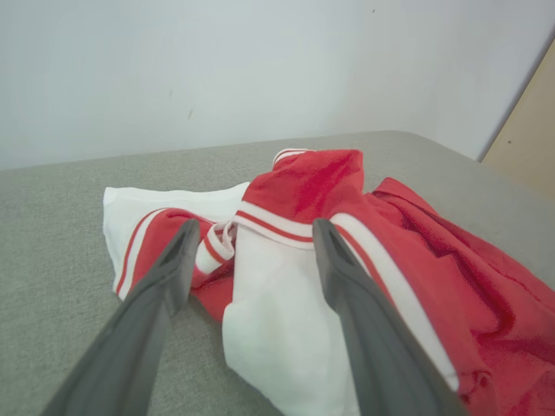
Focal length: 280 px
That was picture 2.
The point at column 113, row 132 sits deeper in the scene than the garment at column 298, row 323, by 0.309m.
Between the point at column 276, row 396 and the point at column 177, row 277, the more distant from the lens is the point at column 276, row 396.
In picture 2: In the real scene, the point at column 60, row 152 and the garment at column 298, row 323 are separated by 0.473m, point to point.
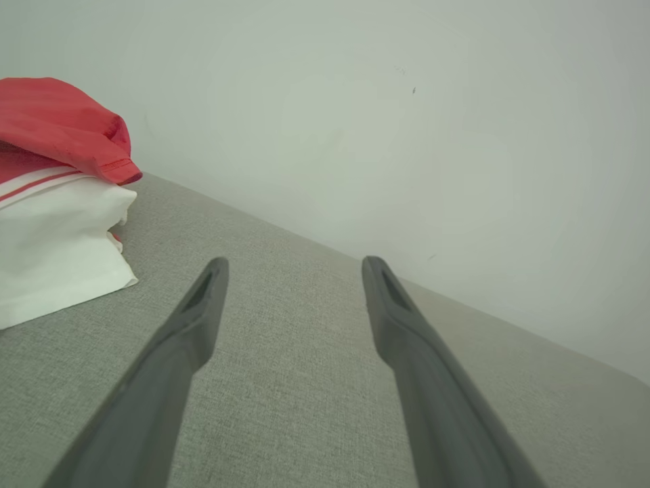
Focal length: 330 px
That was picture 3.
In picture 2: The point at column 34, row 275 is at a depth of 0.158m.
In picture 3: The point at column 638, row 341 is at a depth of 0.729m.
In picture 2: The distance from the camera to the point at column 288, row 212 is 0.175m.
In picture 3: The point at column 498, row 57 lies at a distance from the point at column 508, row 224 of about 0.278m.
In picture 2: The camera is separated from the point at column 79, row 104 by 0.393m.
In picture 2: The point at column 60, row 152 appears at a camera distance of 0.410m.
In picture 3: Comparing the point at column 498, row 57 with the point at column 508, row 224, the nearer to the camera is the point at column 498, row 57.
